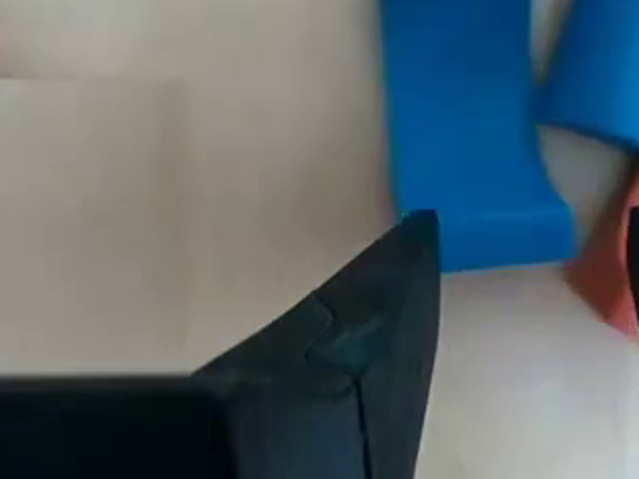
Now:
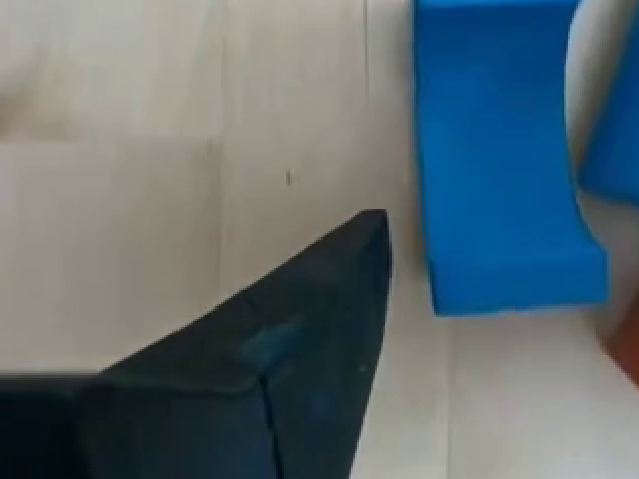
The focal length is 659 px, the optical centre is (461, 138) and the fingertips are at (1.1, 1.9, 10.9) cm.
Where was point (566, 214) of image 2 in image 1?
[532, 174]
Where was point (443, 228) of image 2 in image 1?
[413, 178]
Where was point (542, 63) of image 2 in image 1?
[505, 26]
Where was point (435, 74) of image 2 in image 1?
[400, 34]
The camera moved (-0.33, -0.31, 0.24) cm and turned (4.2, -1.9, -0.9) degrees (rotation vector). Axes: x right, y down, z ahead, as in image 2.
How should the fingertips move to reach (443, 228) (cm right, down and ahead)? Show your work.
In image 1: (413, 178)
Lens distortion: small
Corrected for the turn = (413, 178) rotated by (-4.2, 1.9, 0.9) degrees = (434, 226)
Shift in x = 434 - 443 = -9 px, too small to triangulate
Estimated depth ≈ 12.0 cm
Right of the camera = (x - centre x) × depth / focal length = (443 - 461) × 12.0 / 659 = -0.3 cm
Down from the camera = (y - centre y) × depth / focal length = (228 - 138) × 12.0 / 659 = 1.6 cm
From the fingertips = (right, down, depth) - fingertips = (-0.3, 1.6, 12.0) - (1.1, 1.9, 10.9) = (-1.4, -0.3, 1.1) cm
Between the fingers? maybe
